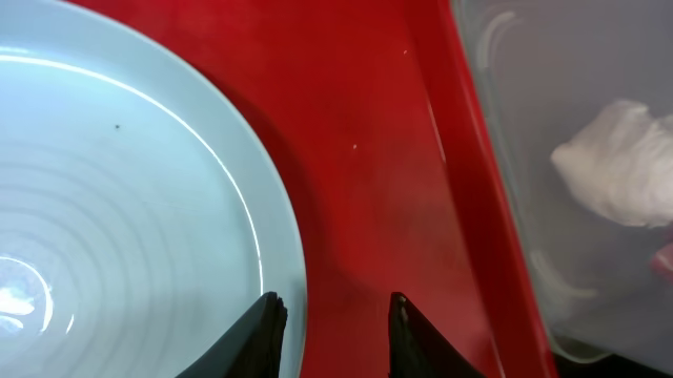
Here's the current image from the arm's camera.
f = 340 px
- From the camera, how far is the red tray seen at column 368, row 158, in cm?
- ~14.4 centimeters
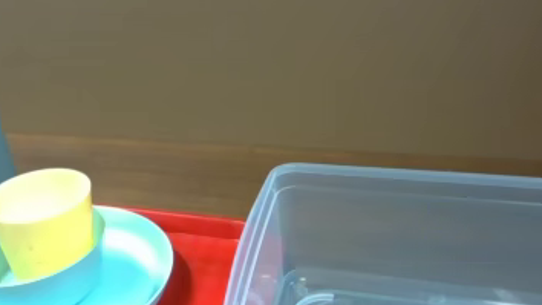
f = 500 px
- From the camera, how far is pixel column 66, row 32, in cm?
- ~62.2 centimeters
